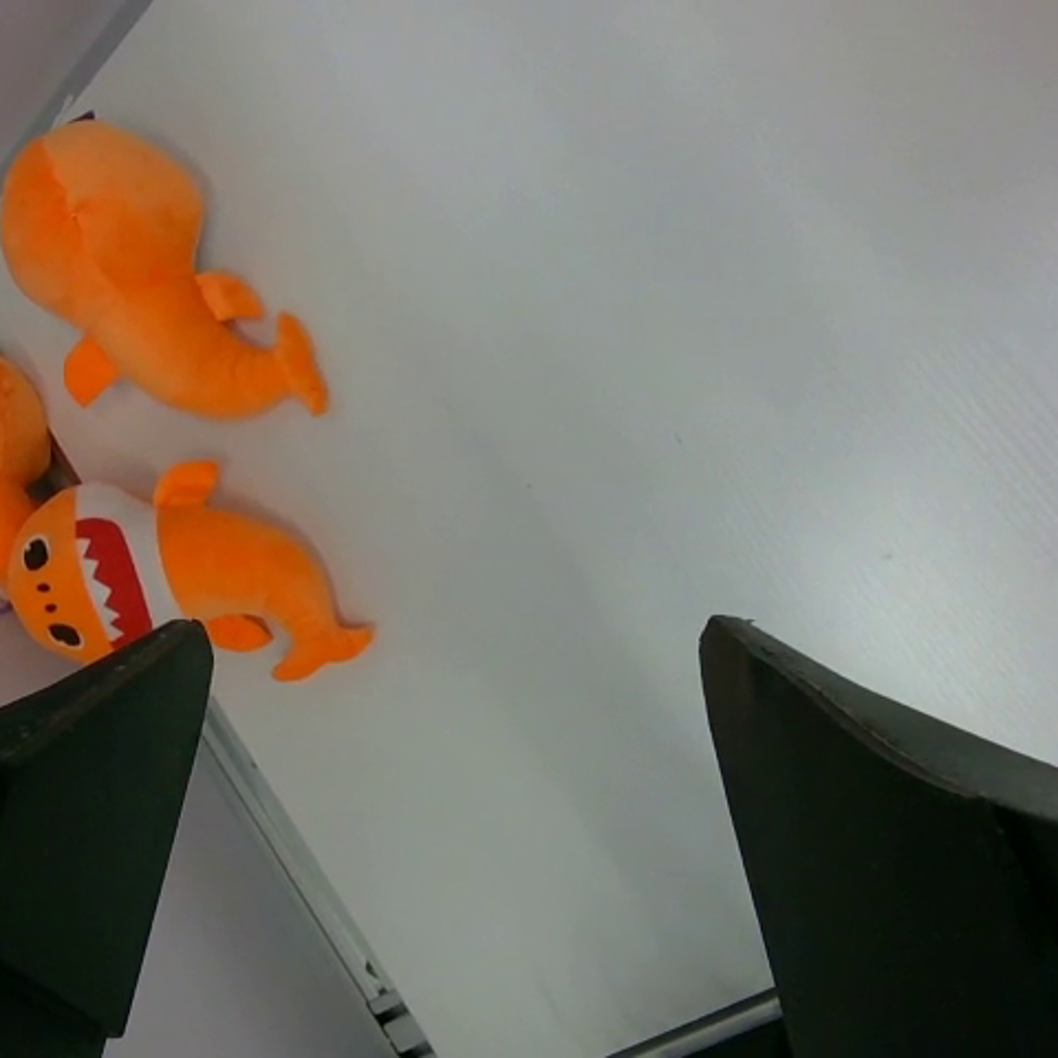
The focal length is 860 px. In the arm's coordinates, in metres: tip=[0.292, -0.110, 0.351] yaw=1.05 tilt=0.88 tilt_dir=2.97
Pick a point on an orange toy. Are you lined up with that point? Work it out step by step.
Orange toy: pixel (104, 210)
Going straight down, the gripper lands at: (700, 530)
Error right in the image ~ -0.310 m
Error up in the image ~ 0.181 m
Image right, in the arm's axes = (cos(yaw), sin(yaw)) = (cos(1.05), sin(1.05)) = (0.498, 0.867)
Image up, in the arm's axes = (-sin(yaw), cos(yaw)) = (-0.867, 0.498)
Move = error right * image right + error up * image up = -0.310 * (0.498, 0.867) + 0.181 * (-0.867, 0.498) = (-0.311, -0.179) m
New position = tip + move = (0.292, -0.110) + (-0.311, -0.179) = (-0.019, -0.289) m
Length of the move = sqrt((-0.311)**2 + (-0.179)**2) = 0.359 m
Lined up (within 0.02 m)? 0.359 >= 0.02, so no
